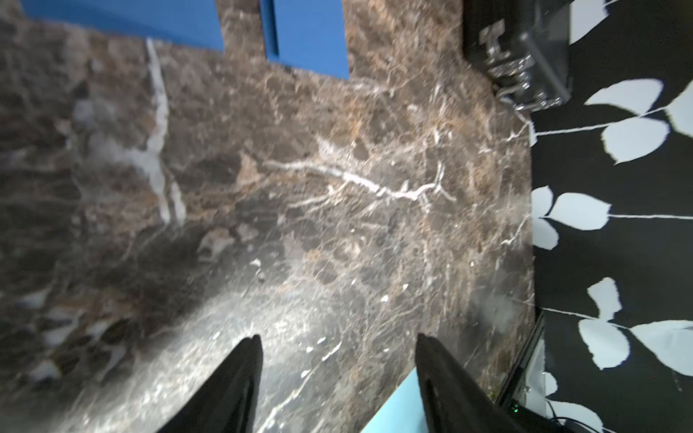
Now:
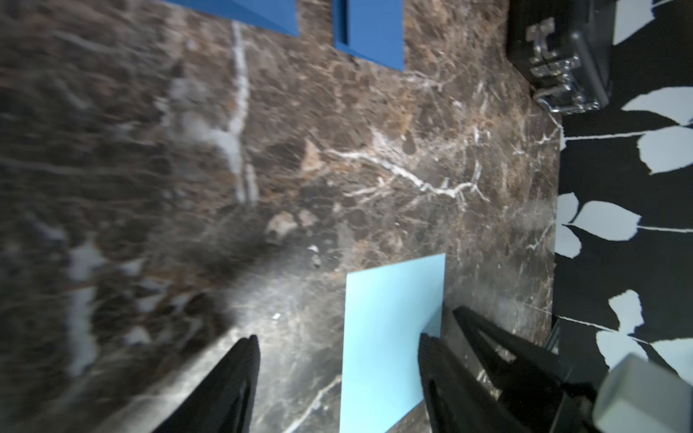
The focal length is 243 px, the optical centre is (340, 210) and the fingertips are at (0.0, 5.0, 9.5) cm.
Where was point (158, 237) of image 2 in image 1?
[66, 265]
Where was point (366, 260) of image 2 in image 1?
[319, 270]
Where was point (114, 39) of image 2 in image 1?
[4, 65]
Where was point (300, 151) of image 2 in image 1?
[234, 165]
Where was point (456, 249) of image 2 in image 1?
[422, 251]
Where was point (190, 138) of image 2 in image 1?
[101, 160]
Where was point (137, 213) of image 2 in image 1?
[39, 242]
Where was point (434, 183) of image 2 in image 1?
[392, 187]
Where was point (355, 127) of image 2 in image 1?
[297, 137]
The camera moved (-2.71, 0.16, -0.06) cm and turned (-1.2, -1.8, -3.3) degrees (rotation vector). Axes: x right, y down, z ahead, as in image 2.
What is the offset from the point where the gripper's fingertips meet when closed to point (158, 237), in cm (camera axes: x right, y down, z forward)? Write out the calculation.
In image 1: (66, 265)
Lens distortion: small
Without the rotation = (66, 265) rotated by (1.2, 1.8, 3.3) degrees = (81, 243)
Shift in x = 81 - 158 = -77 px
Pixels from centre = 81 - 340 = -259 px
Depth = (focal length * move right - pixels from centre * move ahead) / shift = (243 * (-2.71) - (-259) * (-0.06)) / (-77) = (-658.53 - 15.54) / (-77) = -674.07 / (-77) = 8.8 cm
Right of the camera = (x - centre x) * depth / focal length = (158 - 340) * 8.8 / 243 = -6.6 cm
Down from the camera = (y - centre y) * depth / focal length = (237 - 210) * 8.8 / 243 = 1.0 cm
From the fingertips = (right, down, depth) - fingertips = (-6.6, 1.0, 8.8) - (0.0, 5.0, 9.5) = (-6.6, -4.0, -0.7) cm
Between the fingers? no
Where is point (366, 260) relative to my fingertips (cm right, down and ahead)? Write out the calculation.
In image 1: (319, 270)
Lens distortion: small
Without the rotation = (319, 270) rotated by (1.2, 1.8, 3.3) degrees = (324, 263)
Shift in x = 324 - 366 = -42 px
Pixels from centre = 324 - 340 = -16 px
Depth = (focal length * move right - pixels from centre * move ahead) / shift = (243 * (-2.71) - (-16) * (-0.06)) / (-42) = (-658.53 - 0.96) / (-42) = -659.49 / (-42) = 15.7 cm
Right of the camera ~ 1.7 cm
Down from the camera ~ 3.0 cm
From the fingertips = (right, down, depth) - fingertips = (1.7, 3.0, 15.7) - (0.0, 5.0, 9.5) = (1.7, -2.0, 6.2) cm
Between the fingers? no
